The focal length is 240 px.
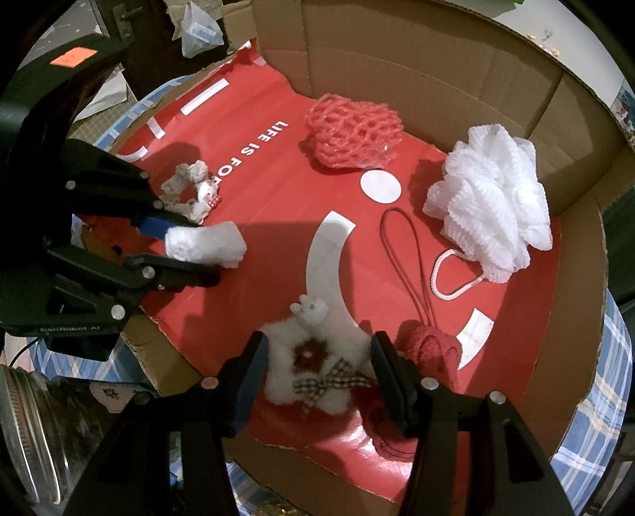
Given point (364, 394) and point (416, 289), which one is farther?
point (416, 289)

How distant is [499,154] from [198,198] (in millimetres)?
206

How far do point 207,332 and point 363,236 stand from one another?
11.8cm

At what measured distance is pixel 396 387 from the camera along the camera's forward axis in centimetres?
7.5

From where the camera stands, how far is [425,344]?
4.39 inches

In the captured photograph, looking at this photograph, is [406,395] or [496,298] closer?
[406,395]

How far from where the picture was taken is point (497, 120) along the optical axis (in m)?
0.118

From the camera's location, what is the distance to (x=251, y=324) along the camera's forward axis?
0.461 ft

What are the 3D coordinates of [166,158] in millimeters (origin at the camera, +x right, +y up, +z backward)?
(-142, 109, -176)

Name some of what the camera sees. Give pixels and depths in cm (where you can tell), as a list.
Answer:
- blue checked cloth (595,417)
- cord (433,349)
- checked bow (321,384): 11.6 cm

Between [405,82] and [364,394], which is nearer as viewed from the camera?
[364,394]

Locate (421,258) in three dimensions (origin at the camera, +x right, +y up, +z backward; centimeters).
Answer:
(6.8, 1.2, -15.1)

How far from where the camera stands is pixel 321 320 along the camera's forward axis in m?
0.123

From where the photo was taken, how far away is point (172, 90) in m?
0.148

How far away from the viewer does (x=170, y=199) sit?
155 mm

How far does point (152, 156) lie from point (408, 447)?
292 millimetres

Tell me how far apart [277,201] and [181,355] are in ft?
0.404

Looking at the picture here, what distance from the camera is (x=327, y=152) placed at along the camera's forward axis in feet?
0.474
